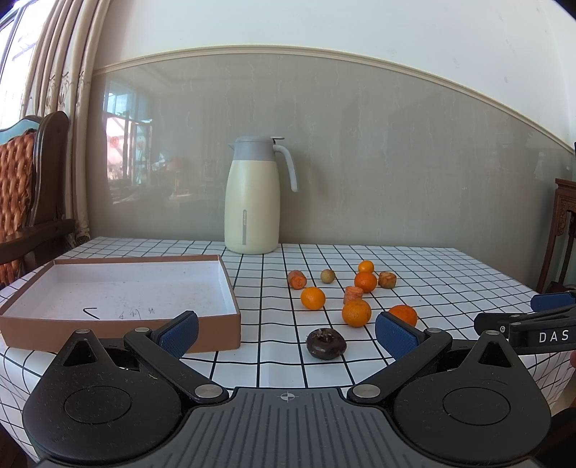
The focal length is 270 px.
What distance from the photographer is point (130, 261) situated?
1.347 ft

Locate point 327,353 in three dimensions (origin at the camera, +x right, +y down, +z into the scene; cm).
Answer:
(4.2, 11.0, 27.0)

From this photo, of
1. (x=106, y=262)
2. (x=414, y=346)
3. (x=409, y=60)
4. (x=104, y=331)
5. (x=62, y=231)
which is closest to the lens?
(x=414, y=346)

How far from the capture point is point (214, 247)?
25.84 inches

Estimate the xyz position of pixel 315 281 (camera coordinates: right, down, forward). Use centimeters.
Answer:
(5.0, 5.9, 49.0)

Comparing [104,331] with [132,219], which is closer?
[104,331]

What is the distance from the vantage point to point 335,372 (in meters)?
0.258

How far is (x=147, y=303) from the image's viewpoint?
358 millimetres

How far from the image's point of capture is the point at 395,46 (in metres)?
0.625

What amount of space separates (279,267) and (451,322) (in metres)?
0.346

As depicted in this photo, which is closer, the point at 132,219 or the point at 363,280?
the point at 363,280

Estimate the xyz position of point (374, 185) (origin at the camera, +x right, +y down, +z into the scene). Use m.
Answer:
(0.248, -0.182, 0.731)

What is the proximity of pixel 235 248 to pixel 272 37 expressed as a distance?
61.9 centimetres

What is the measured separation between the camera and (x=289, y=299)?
1.367ft

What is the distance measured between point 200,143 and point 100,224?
415 millimetres

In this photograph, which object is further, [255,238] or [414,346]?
[255,238]

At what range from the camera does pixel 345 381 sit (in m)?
0.244

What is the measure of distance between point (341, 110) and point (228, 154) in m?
0.335

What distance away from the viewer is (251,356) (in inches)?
10.89

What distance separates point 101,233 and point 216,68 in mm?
610

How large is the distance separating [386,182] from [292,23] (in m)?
0.569

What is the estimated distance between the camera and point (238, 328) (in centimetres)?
27.9

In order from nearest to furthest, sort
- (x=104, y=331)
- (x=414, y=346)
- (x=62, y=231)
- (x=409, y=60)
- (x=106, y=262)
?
(x=414, y=346) < (x=104, y=331) < (x=106, y=262) < (x=62, y=231) < (x=409, y=60)
